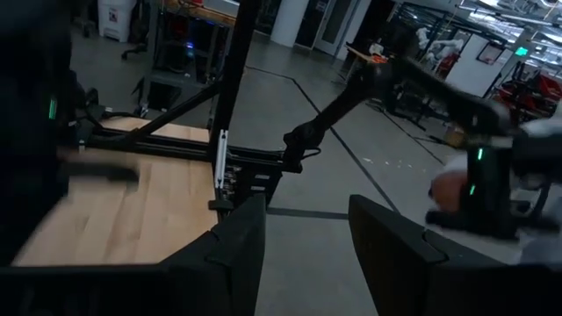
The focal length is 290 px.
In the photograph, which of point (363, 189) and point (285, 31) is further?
point (285, 31)

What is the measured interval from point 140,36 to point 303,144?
4.70m

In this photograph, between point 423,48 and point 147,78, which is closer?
point 147,78

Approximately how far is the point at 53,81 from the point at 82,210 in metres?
0.42

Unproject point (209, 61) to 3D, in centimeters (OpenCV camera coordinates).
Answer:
(-93.2, -125.5, 359.0)

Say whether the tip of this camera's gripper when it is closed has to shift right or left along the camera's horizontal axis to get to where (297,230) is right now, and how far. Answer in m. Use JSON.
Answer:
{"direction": "right", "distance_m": 0.098}

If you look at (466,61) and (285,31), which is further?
(285,31)

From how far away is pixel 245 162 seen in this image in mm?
867

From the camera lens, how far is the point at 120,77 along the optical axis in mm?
3441

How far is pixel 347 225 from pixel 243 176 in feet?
5.83

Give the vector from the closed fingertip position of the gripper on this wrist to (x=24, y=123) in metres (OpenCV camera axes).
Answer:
(-0.205, -0.047, 0.102)

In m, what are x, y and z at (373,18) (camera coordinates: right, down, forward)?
(1.987, -3.119, 6.198)

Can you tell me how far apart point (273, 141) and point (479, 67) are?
3.98 m

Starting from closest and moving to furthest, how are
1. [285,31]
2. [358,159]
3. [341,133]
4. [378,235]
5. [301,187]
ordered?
[378,235] → [301,187] → [358,159] → [341,133] → [285,31]

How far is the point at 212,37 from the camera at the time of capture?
11.413 ft

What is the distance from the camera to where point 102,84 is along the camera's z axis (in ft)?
10.28

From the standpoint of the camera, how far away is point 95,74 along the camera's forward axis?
10.769 ft

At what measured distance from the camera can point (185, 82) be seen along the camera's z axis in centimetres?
284.9

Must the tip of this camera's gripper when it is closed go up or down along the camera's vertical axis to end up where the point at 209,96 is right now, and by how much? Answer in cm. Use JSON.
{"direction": "up", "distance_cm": 18.5}

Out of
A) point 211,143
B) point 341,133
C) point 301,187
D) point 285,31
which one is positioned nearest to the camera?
point 211,143

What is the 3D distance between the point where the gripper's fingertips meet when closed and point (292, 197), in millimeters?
2433

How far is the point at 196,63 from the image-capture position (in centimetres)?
341.3

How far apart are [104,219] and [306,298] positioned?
142.8cm

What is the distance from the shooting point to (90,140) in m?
0.70

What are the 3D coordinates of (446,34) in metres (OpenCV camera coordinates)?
(3.157, -2.441, 5.439)

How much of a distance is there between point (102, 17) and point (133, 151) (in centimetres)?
482.7

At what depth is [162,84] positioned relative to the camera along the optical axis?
3.05 m
